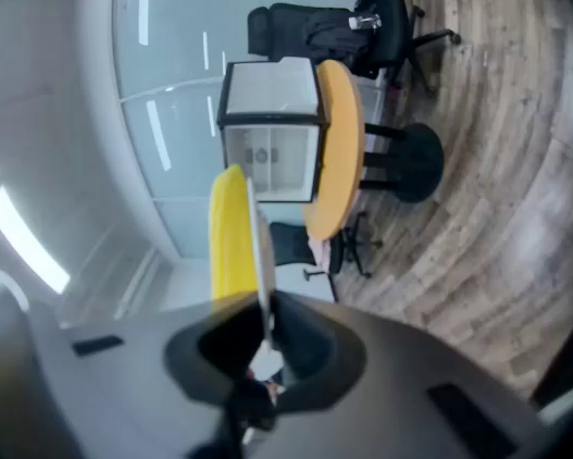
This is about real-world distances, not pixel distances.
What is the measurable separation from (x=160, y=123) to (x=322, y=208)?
1462mm

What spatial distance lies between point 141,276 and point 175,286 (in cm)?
49.9

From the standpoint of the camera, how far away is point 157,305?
180.9 centimetres

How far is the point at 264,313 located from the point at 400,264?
53.74 inches

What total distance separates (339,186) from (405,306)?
3.605 feet

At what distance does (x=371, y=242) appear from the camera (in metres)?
1.463

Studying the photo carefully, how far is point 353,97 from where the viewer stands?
0.397 metres

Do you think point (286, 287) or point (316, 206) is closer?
point (316, 206)

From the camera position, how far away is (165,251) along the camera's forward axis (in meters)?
2.077

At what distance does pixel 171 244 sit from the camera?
6.443ft

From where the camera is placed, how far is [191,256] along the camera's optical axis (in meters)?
2.175

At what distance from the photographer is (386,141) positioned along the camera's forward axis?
1.114 metres

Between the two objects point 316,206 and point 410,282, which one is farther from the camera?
point 410,282

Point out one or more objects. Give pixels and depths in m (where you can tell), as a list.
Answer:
- plate (261, 257)
- corn (232, 238): 0.116 m

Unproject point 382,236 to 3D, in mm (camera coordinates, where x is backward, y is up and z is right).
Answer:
(-1350, -72, 834)

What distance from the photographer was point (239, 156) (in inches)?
33.19

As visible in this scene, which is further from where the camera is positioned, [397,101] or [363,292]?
[363,292]

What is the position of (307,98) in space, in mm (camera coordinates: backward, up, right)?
(-554, 534, 98)
